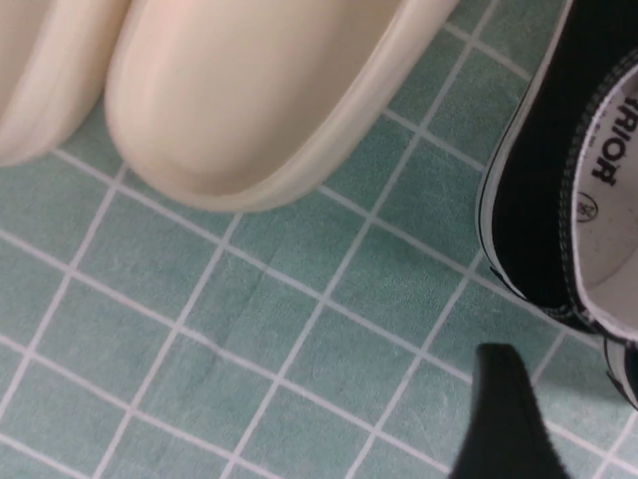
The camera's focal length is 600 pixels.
Estimate how far from the lens the spot at pixel (177,134) is. Report lengths in cm. A rough figure will do.
Answer:
22
What's the distance to the spot at pixel (179,208) from the camera position in cm? A rough figure will do.
Answer:
24
What's the depth to the spot at pixel (58,153) in cm? A rough figure will do.
Answer:
24
